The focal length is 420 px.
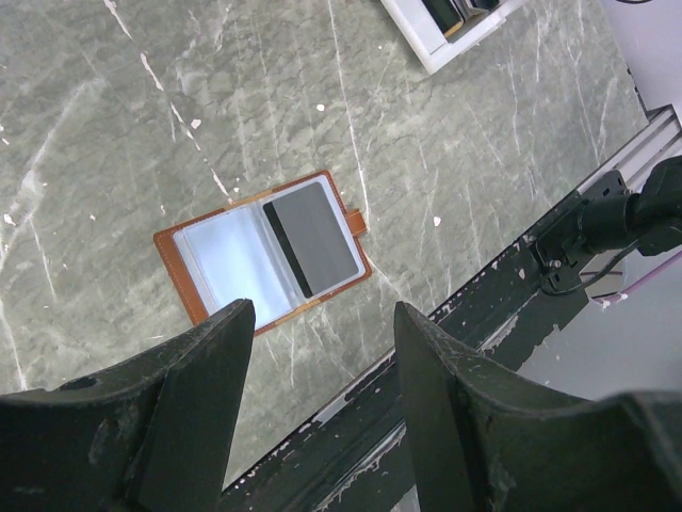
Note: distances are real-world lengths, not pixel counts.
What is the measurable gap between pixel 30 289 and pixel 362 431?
0.28m

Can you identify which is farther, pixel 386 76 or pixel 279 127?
pixel 386 76

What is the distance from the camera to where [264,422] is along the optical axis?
33.7cm

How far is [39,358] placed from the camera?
0.904ft

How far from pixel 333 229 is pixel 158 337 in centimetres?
16.2

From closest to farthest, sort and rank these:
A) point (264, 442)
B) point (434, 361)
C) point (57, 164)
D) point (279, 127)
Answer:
point (434, 361) → point (57, 164) → point (264, 442) → point (279, 127)

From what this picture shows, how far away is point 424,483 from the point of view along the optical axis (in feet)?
0.34

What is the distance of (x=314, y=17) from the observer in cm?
38.2

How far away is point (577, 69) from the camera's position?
21.36 inches

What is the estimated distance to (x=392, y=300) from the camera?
15.62 inches

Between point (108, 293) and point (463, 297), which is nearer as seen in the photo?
point (108, 293)

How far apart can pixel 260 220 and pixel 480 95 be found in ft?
0.97

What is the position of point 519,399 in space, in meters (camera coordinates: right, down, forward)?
(0.030, 0.024, 0.070)

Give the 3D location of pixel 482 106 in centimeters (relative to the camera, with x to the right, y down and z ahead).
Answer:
(15.9, -17.1, 46.4)

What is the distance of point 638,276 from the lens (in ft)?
1.87

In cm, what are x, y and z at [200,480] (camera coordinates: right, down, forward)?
(-3.5, 5.6, 10.5)

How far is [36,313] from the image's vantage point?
27.6 cm

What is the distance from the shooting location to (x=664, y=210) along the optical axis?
1.309 ft

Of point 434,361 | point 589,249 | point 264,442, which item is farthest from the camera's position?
point 589,249

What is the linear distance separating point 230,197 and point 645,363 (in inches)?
22.97

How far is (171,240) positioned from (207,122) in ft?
0.33

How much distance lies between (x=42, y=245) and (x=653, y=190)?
0.54 meters

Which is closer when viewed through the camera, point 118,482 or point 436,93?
point 118,482
